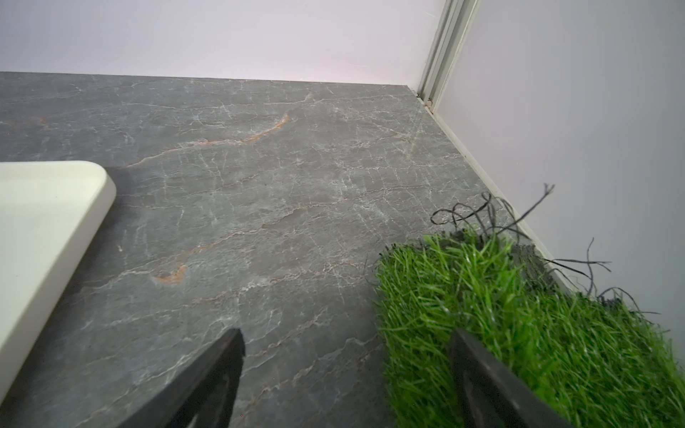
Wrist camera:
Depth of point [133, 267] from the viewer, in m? 0.167
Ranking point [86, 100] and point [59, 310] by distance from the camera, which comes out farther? point [86, 100]
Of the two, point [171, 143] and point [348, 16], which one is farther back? point [348, 16]
